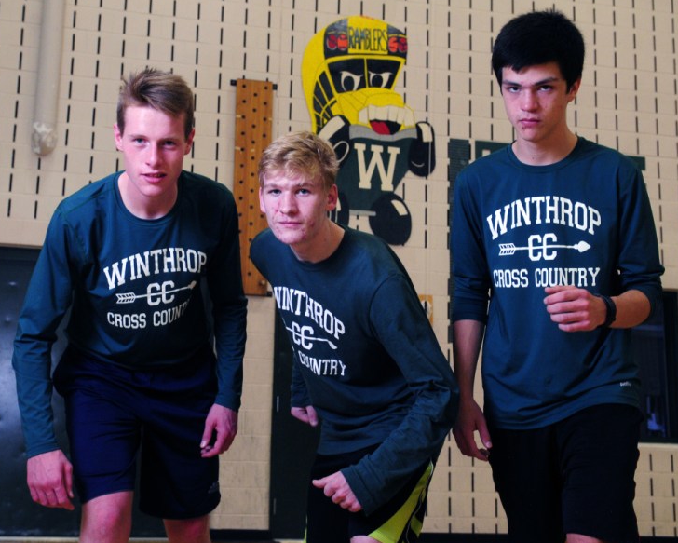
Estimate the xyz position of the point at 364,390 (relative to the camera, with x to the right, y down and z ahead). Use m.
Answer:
(0.07, 0.32, 2.08)

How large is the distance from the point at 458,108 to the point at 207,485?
3948 millimetres

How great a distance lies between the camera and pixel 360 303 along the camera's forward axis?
6.52ft

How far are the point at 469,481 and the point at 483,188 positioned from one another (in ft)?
11.9

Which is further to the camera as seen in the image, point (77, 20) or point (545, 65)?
point (77, 20)

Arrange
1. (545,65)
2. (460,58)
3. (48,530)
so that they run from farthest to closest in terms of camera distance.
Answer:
(460,58)
(48,530)
(545,65)

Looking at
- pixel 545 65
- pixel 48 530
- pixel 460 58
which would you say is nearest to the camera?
pixel 545 65

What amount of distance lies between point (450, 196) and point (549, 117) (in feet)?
11.9

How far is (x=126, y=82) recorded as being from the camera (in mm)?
2259

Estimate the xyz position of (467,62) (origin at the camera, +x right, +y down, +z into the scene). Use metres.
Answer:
(0.95, -1.53, 5.70)

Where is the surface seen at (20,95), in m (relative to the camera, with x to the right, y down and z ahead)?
(-2.06, -1.14, 5.00)

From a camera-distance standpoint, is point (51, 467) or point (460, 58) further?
point (460, 58)

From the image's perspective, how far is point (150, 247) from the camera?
2251 millimetres

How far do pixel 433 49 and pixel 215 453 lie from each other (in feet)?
13.4

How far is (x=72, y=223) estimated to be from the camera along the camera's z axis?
7.21ft

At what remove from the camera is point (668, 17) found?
6.10 m

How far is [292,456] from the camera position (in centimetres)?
511

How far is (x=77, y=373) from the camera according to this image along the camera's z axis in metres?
2.29

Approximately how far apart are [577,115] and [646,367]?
1960 mm

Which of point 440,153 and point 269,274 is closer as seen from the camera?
point 269,274

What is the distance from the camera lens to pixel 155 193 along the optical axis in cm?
217

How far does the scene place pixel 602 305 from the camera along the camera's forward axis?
1.82 m

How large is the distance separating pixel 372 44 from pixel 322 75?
440 mm
